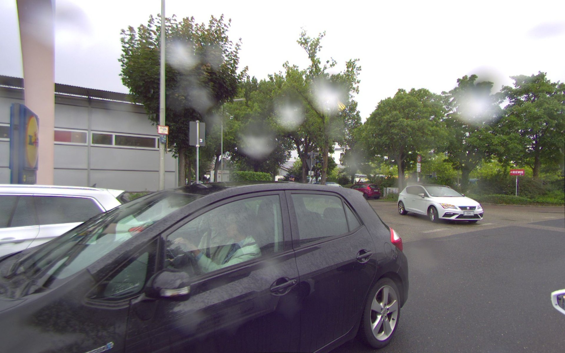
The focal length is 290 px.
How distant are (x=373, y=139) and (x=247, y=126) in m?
14.6

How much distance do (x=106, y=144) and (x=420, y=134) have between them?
19320mm

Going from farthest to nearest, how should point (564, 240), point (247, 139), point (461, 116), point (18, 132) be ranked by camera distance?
1. point (247, 139)
2. point (461, 116)
3. point (564, 240)
4. point (18, 132)

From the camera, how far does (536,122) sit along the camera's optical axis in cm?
2188

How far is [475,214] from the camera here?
10.9 m

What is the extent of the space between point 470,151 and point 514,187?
13.1 ft

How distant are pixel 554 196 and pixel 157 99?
27171 mm

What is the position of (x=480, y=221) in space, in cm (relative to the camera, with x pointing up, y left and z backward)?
(-155, -731, -1082)

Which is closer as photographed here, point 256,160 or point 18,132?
point 18,132

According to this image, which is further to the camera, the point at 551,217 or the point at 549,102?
the point at 549,102

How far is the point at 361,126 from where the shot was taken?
25496 millimetres

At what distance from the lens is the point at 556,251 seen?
632cm

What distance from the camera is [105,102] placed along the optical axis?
13387mm

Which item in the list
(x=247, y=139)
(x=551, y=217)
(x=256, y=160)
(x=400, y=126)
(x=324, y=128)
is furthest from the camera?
(x=256, y=160)

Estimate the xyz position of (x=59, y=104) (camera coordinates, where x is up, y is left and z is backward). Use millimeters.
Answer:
(3080, 9752, -12546)

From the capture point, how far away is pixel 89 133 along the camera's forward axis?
1310 centimetres

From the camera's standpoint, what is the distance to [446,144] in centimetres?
2344

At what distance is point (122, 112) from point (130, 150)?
1.75m

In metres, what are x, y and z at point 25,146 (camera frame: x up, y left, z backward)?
(0.73, 6.05, -6.75)

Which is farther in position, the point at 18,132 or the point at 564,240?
the point at 564,240

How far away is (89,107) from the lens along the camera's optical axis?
515 inches

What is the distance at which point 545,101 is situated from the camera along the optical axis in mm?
22441

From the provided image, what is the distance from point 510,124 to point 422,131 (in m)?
10.2
